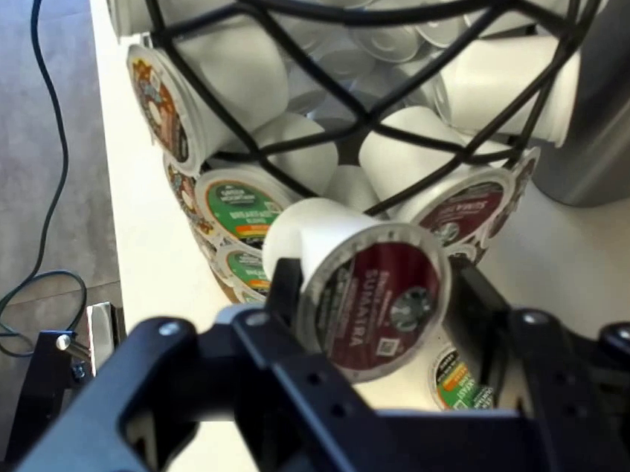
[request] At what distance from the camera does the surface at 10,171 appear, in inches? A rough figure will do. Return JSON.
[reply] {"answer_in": 56}
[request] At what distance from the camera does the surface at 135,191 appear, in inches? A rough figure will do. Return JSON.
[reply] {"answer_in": 16}
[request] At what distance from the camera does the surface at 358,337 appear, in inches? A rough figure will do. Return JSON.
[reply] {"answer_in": 6}
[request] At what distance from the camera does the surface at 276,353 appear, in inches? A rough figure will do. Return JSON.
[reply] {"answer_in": 4}
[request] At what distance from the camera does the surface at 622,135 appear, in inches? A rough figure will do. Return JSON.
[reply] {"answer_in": 13}
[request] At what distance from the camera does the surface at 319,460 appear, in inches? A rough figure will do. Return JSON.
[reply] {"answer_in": 3}
